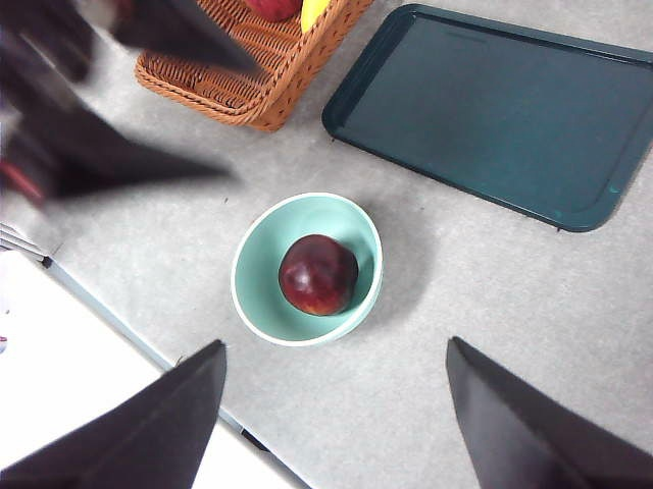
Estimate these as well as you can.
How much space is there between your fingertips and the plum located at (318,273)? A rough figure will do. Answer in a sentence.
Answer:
The plum located at (318,273) is 0.21 m away.
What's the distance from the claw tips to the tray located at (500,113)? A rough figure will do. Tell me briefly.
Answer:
Something like 0.33 m.
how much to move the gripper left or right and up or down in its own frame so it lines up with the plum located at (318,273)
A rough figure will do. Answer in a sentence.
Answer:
Move the gripper 0.01 m to the left and 0.07 m down.
